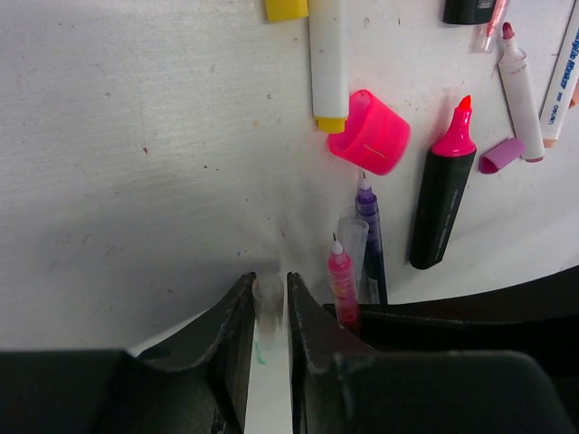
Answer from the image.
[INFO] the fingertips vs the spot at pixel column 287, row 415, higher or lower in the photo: higher
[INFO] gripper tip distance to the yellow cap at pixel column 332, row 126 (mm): 65
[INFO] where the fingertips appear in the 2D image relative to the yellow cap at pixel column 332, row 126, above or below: below
